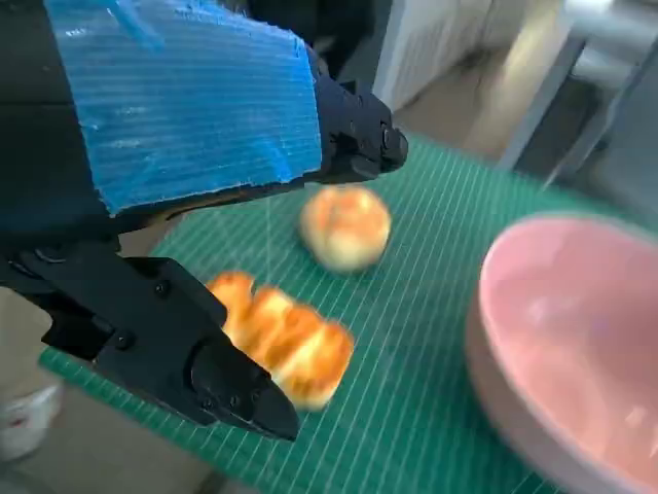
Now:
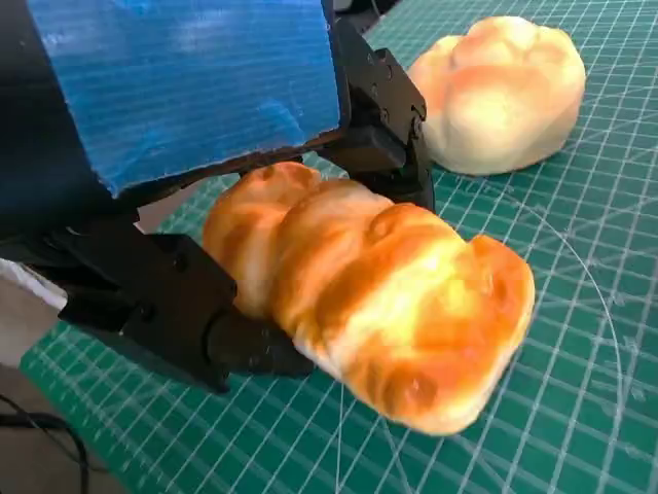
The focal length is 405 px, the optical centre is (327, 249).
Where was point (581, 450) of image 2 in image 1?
[363, 403]
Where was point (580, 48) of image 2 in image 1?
[394, 199]
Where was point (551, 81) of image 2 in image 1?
[375, 234]
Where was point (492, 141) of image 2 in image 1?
[345, 256]
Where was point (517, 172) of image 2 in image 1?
[354, 270]
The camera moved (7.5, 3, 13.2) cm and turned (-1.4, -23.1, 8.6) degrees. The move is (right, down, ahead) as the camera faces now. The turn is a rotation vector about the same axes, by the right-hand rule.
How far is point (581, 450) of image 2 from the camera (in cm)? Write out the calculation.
Same point in image 1: (363, 403)
Lens distortion: small
With the camera's turn undone = (363, 403) rotated by (1.4, 23.1, -8.6) degrees = (569, 391)
Shift in y = 391 - 450 = -59 px
Pixels from centre = 391 - 249 = 142 px
Depth = (focal length * move down - pixels from centre * move ahead) / shift = (405 * 3 - 142 * 13.2) / (-59) = (1215 - 1874.4) / (-59) = -659.4 / (-59) = 11.2 cm
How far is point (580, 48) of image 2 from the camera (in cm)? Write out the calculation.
Same point in image 1: (394, 199)
Lens distortion: small
With the camera's turn undone = (394, 199) rotated by (1.4, 23.1, -8.6) degrees = (574, 155)
Shift in y = 155 - 48 = 107 px
Pixels from centre = 155 - 249 = -94 px
Depth = (focal length * move down - pixels from centre * move ahead) / shift = (405 * 3 - (-94) * 13.2) / 107 = (1215 - (-1240.8)) / 107 = 2455.8 / 107 = 23.0 cm
